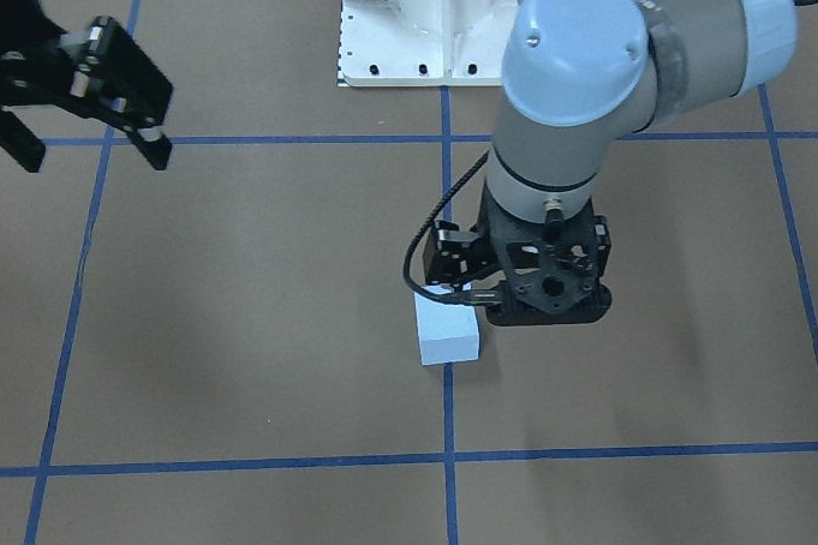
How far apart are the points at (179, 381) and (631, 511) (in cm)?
47.8
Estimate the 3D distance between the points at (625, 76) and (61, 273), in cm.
71.2
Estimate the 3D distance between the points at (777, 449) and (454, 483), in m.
0.33
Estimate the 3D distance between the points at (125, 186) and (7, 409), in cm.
28.0
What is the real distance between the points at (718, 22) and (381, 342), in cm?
50.5
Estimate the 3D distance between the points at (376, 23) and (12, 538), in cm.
71.6
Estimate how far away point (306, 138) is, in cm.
99.4
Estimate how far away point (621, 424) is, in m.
0.86
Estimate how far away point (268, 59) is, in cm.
103.3
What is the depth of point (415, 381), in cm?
86.7
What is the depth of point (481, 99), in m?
1.02
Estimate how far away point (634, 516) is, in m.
0.82
